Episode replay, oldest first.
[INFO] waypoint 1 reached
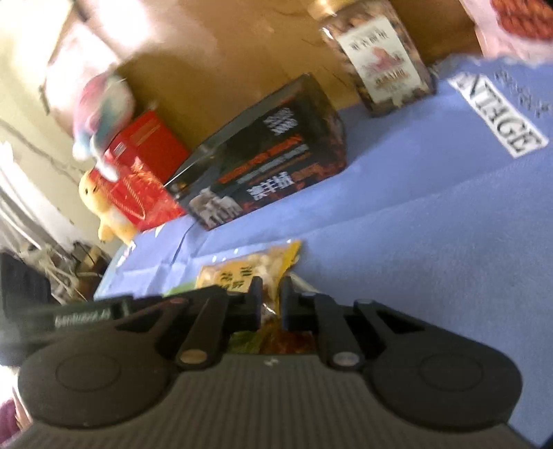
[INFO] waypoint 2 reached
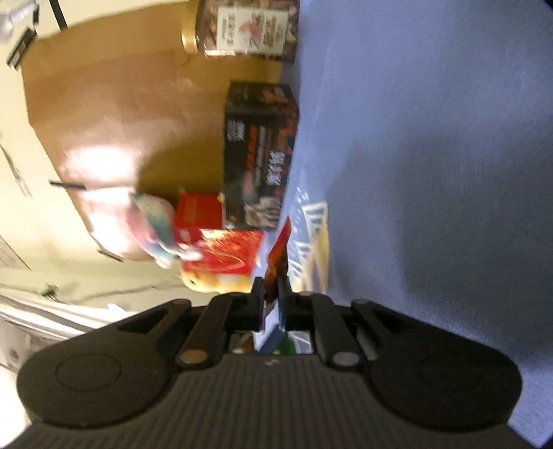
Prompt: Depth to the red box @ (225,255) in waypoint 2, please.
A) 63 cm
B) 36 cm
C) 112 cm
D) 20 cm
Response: A

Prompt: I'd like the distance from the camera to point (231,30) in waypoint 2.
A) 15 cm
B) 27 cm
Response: B

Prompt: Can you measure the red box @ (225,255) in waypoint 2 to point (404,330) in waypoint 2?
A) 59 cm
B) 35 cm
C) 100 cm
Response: A

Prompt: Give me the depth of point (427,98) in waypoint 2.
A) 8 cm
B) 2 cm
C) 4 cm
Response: A

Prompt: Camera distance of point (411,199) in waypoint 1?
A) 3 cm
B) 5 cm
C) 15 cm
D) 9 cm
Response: C

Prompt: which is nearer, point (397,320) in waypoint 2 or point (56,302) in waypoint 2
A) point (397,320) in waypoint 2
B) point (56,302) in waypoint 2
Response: A

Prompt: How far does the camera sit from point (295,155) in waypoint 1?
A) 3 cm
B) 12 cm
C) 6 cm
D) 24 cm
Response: D

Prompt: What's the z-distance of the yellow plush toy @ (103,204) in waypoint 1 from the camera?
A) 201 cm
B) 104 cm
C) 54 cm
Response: C

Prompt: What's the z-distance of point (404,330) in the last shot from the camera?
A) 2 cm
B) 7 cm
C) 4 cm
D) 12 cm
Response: B

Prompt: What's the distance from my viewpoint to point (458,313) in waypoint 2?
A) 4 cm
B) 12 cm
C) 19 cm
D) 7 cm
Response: D

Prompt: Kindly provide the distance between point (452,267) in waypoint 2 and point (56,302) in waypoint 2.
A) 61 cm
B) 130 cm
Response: B

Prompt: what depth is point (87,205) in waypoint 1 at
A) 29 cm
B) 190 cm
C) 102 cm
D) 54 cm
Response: D

